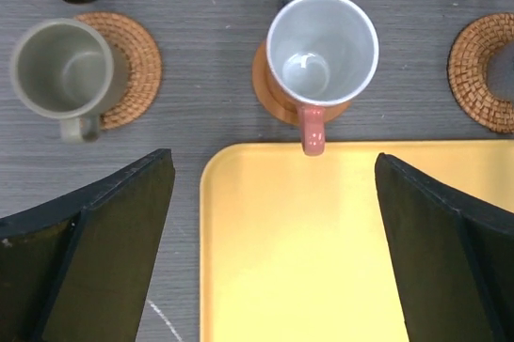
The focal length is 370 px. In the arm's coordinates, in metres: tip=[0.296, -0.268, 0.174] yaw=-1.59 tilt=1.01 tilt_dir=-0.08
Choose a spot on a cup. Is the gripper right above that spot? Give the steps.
Cup: at (68, 73)
Spot straight below the gripper: (256, 161)
Offset right in the image ≈ -0.150 m
Offset up in the image ≈ 0.068 m
Image right, in the arm's axes = (cos(yaw), sin(yaw)) = (cos(-1.59), sin(-1.59)) = (-0.019, -1.000)
Image up, in the arm's axes = (-sin(yaw), cos(yaw)) = (1.000, -0.019)
Move = offset right × image right + offset up × image up = -0.150 × (-0.019, -1.000) + 0.068 × (1.000, -0.019) = (0.071, 0.149) m
New position = tip + move = (0.296, -0.268) + (0.071, 0.149) = (0.367, -0.119) m
Length of the move = √(0.071² + 0.149²) = 0.165 m
Lined up (within 0.02 m)? 0.165 ≥ 0.02, so no
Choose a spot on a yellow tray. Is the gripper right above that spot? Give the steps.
Yellow tray: at (296, 266)
Spot straight below the gripper: (256, 161)
Offset right in the image ≈ 0.034 m
Offset up in the image ≈ -0.084 m
Image right, in the arm's axes = (cos(yaw), sin(yaw)) = (cos(-1.59), sin(-1.59)) = (-0.019, -1.000)
Image up, in the arm's axes = (-sin(yaw), cos(yaw)) = (1.000, -0.019)
Move = offset right × image right + offset up × image up = 0.034 × (-0.019, -1.000) + (-0.084) × (1.000, -0.019) = (-0.085, -0.032) m
New position = tip + move = (0.296, -0.268) + (-0.085, -0.032) = (0.211, -0.300) m
Length of the move = √((-0.085)² + (-0.032)²) = 0.091 m
Lined up (within 0.02 m)? 0.091 ≥ 0.02, so no
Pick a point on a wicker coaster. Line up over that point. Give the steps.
Wicker coaster: at (120, 31)
Spot straight below the gripper: (256, 161)
Offset right in the image ≈ -0.112 m
Offset up in the image ≈ 0.105 m
Image right, in the arm's axes = (cos(yaw), sin(yaw)) = (cos(-1.59), sin(-1.59)) = (-0.019, -1.000)
Image up, in the arm's axes = (-sin(yaw), cos(yaw)) = (1.000, -0.019)
Move = offset right × image right + offset up × image up = -0.112 × (-0.019, -1.000) + 0.105 × (1.000, -0.019) = (0.107, 0.110) m
New position = tip + move = (0.296, -0.268) + (0.107, 0.110) = (0.403, -0.158) m
Length of the move = √(0.107² + 0.110²) = 0.153 m
Lined up to begin with (within 0.02 m)? 0.153 ≥ 0.02, so no
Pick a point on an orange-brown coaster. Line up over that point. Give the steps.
Orange-brown coaster: at (490, 32)
Spot straight below the gripper: (256, 161)
Offset right in the image ≈ 0.205 m
Offset up in the image ≈ 0.115 m
Image right, in the arm's axes = (cos(yaw), sin(yaw)) = (cos(-1.59), sin(-1.59)) = (-0.019, -1.000)
Image up, in the arm's axes = (-sin(yaw), cos(yaw)) = (1.000, -0.019)
Move = offset right × image right + offset up × image up = 0.205 × (-0.019, -1.000) + 0.115 × (1.000, -0.019) = (0.111, -0.207) m
New position = tip + move = (0.296, -0.268) + (0.111, -0.207) = (0.407, -0.475) m
Length of the move = √(0.111² + (-0.207)²) = 0.235 m
Lined up to begin with (within 0.02 m)? 0.235 ≥ 0.02, so no
